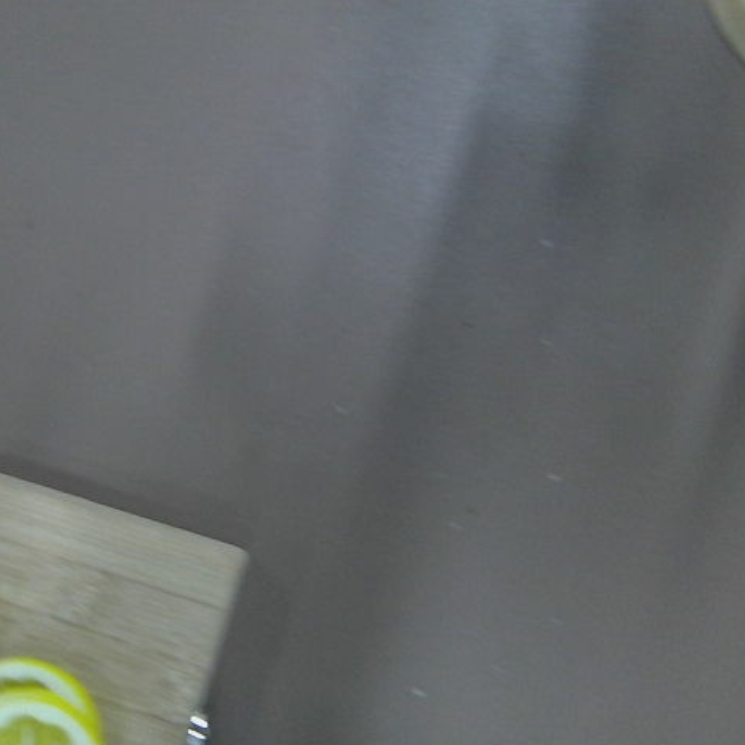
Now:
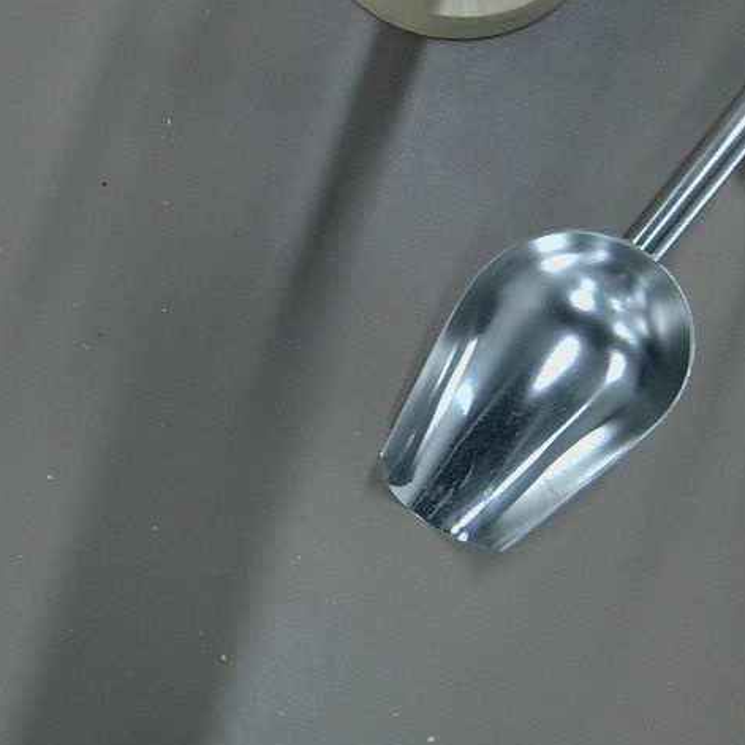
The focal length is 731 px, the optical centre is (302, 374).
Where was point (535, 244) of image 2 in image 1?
out of view
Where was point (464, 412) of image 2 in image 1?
out of view
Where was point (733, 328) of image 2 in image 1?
out of view
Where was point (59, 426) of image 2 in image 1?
[429, 630]
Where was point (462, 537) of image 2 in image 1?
out of view
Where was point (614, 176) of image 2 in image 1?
out of view
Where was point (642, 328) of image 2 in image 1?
out of view
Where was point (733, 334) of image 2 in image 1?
out of view
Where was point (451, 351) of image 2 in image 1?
out of view
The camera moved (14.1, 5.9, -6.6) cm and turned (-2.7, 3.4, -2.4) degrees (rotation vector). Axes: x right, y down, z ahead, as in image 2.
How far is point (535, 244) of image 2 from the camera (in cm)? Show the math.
Match in image 1: out of view, so can't triangulate
Depth ≈ 29.8 cm
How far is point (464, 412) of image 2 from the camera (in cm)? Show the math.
Match in image 1: out of view, so can't triangulate
Depth ≈ 31.5 cm
